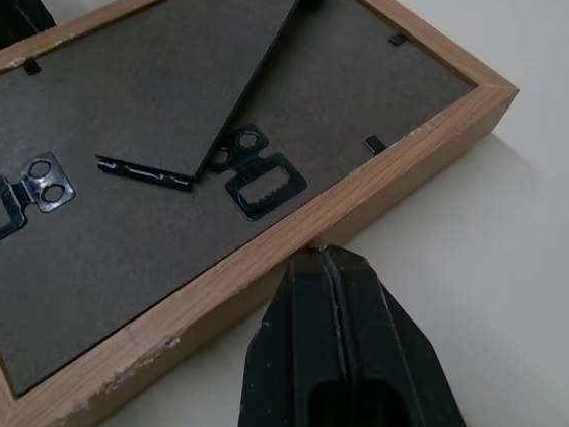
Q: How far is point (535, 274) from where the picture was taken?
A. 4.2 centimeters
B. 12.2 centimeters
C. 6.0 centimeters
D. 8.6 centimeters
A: B
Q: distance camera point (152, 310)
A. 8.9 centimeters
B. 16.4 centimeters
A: A
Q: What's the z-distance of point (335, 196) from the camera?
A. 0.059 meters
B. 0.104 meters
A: B
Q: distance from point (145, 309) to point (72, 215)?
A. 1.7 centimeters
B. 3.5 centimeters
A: B
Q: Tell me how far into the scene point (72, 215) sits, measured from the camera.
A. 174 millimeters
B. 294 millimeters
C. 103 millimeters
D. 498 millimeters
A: C
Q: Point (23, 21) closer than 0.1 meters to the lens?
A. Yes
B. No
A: B
